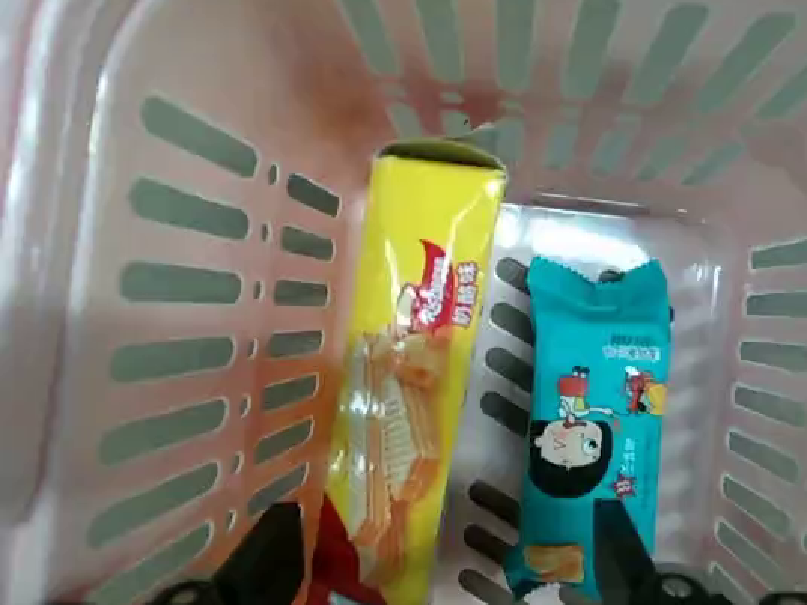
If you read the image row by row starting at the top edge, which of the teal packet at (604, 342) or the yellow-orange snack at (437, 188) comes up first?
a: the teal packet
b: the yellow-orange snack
b
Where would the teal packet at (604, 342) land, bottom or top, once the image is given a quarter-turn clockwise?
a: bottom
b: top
a
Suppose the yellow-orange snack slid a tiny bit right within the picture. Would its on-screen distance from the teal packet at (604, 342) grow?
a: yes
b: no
b
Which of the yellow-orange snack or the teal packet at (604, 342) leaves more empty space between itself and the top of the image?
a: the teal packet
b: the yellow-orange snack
a
